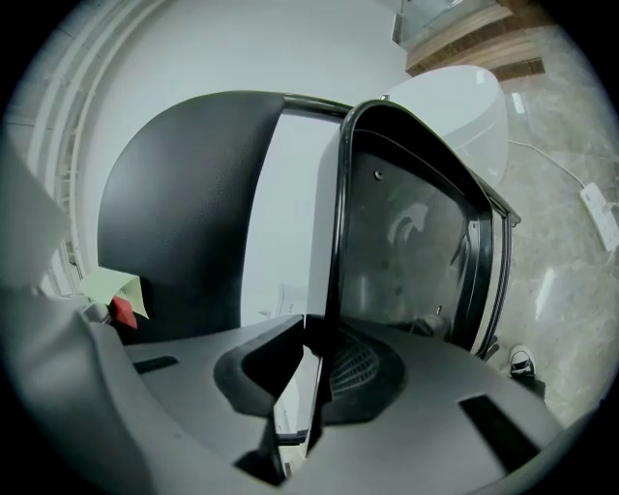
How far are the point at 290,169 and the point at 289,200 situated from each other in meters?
0.177

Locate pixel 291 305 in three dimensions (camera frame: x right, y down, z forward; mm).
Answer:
(-79, 271, 606)

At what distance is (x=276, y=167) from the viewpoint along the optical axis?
75.5 centimetres

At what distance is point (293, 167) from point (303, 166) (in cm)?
5.6

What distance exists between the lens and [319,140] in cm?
75.6

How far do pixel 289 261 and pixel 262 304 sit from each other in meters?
0.372

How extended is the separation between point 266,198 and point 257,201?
0.167ft

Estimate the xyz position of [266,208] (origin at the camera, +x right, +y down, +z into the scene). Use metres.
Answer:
(-0.246, -0.196, 0.801)

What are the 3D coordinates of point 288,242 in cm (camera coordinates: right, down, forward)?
(-12.9, -0.4, 88.0)

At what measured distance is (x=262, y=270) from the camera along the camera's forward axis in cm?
89.5

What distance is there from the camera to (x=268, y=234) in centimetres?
84.5

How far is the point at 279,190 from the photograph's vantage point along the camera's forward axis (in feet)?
2.590

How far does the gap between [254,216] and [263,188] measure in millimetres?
163

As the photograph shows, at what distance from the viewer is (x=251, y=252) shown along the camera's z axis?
2.801 feet

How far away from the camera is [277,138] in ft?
2.322

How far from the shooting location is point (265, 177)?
0.744 m

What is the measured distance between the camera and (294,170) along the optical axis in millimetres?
779
